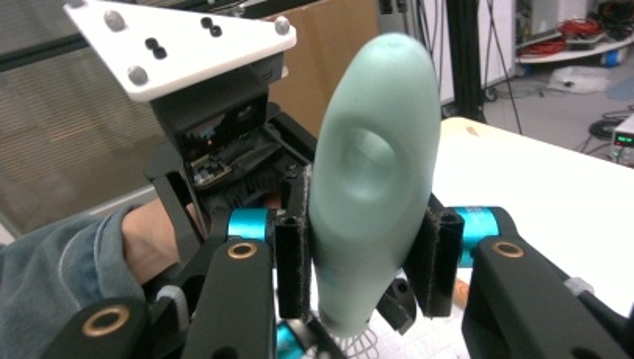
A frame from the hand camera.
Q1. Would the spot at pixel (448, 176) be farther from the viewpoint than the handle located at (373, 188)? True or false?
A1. true

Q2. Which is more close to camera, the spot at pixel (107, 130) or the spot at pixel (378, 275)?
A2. The spot at pixel (378, 275) is in front.

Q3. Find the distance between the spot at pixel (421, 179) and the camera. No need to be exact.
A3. I'd estimate 73 mm.

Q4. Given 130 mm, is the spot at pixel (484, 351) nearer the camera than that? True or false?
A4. true

